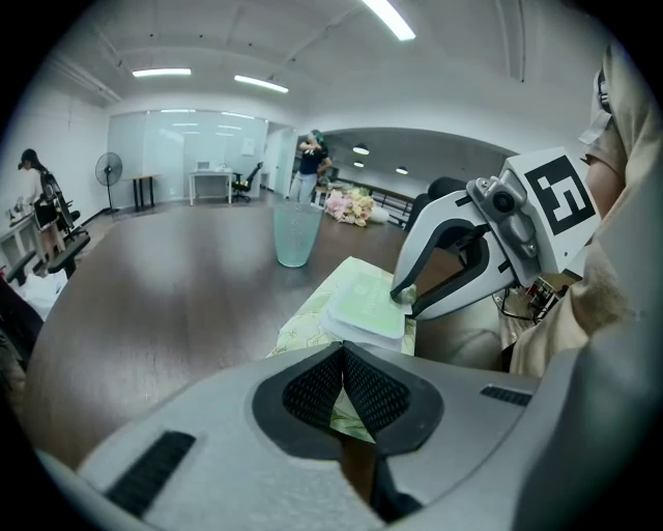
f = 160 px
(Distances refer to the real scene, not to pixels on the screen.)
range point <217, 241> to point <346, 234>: 14.1 inches
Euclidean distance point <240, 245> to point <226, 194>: 183.4 inches
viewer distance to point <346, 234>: 19.5 inches
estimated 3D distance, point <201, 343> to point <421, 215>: 9.3 inches
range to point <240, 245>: 11.2 inches
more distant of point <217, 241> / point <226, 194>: point <226, 194>
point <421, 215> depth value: 4.9 inches
